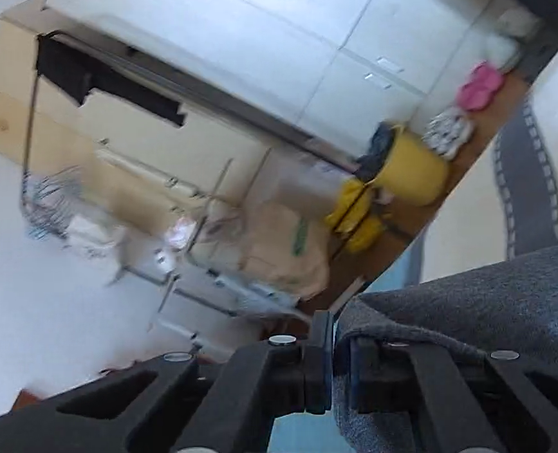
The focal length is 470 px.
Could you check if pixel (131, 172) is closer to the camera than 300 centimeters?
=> yes
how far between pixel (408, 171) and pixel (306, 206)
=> I'd say 0.633 meters.
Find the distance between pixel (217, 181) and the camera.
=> Maybe 2.150 meters.
